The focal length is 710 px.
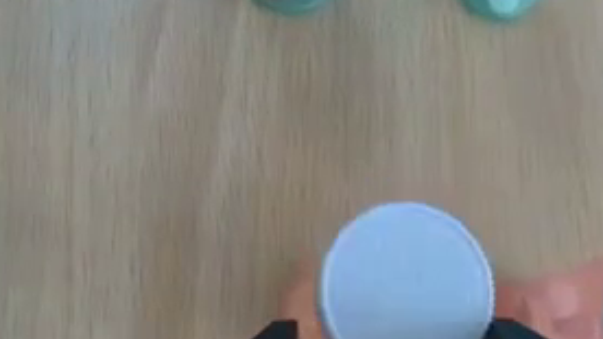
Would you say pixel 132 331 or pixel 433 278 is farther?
pixel 132 331

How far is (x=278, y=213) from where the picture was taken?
0.16m

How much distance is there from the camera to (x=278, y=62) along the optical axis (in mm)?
173

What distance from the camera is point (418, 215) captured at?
0.335 ft

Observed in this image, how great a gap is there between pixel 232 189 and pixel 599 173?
94 mm

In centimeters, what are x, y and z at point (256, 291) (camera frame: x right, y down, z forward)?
(-1.0, 2.8, 15.8)

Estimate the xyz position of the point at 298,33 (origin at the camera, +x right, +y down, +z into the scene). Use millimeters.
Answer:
(0, -33, 176)

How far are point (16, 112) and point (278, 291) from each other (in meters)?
0.07

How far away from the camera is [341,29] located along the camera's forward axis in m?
0.18

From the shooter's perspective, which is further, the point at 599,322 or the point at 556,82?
the point at 556,82

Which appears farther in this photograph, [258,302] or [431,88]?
[431,88]

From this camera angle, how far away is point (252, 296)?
0.16 m

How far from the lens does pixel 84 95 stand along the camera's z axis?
163mm

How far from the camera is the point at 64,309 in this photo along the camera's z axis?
15.0 centimetres

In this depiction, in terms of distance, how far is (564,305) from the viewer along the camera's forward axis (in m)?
0.14

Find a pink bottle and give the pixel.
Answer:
[403, 289]

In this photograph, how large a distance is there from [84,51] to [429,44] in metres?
0.08

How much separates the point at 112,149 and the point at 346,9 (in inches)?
2.62
